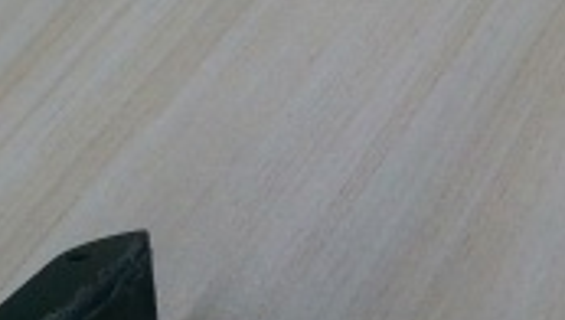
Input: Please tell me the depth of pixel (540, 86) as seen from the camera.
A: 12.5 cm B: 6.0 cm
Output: A
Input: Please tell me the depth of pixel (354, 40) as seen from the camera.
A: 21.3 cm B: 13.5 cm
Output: B
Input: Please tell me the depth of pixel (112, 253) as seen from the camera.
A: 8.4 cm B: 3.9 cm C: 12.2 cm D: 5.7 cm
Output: A
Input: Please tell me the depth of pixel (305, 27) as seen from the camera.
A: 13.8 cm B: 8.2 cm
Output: A
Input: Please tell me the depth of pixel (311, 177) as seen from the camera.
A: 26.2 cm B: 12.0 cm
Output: B
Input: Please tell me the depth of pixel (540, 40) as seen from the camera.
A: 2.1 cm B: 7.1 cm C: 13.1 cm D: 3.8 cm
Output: C
